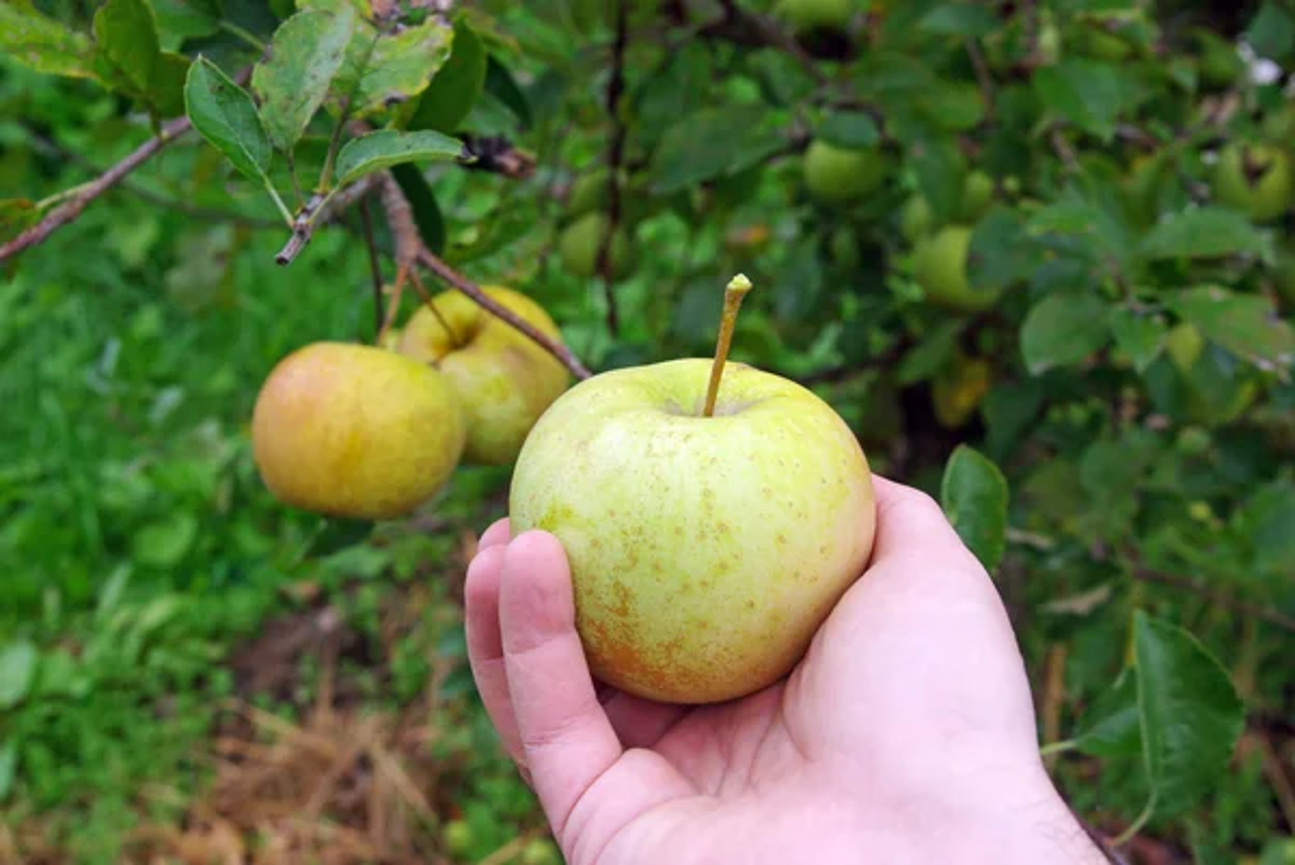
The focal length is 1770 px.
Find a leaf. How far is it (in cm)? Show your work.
Position in the image: (1181, 712)
Opposite edges: (1166, 622), (1194, 803)
Apparent size = √((1194 - 1166)² + (803 - 622)²) = 183 px
Real size ≈ 6.5 cm
Depth = focal length × real size / apparent size = 1770 × 6.5 / 183 = 62.9 cm
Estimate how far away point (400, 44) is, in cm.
58.3
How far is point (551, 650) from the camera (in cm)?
57.0
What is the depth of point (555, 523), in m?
0.56
